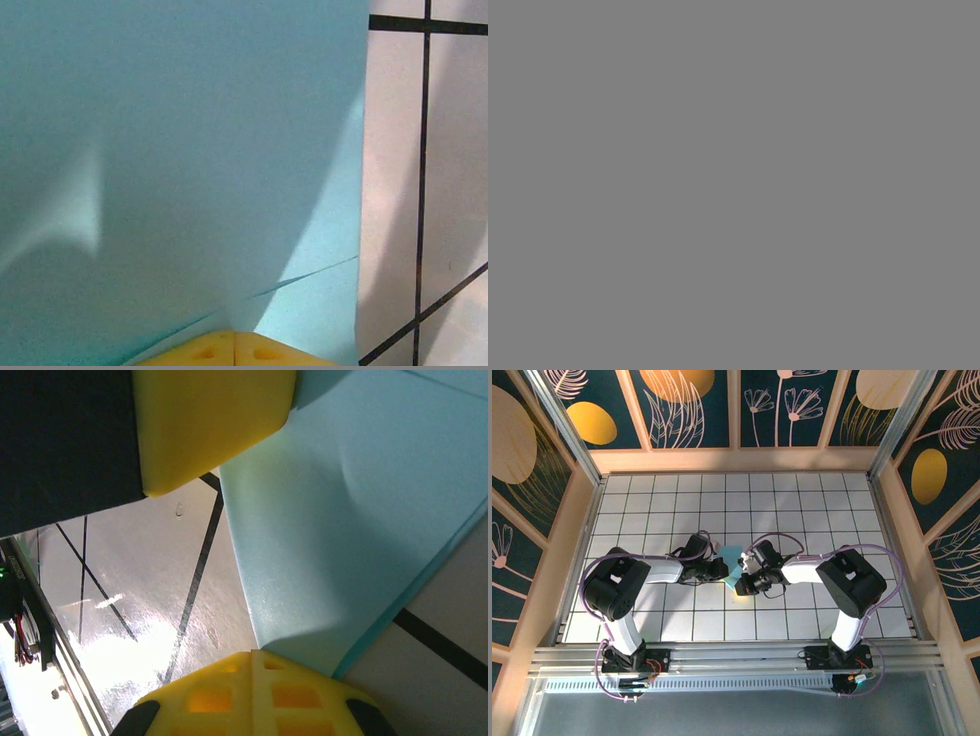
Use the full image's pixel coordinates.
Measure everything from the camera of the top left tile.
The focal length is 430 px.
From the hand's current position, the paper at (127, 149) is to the left.
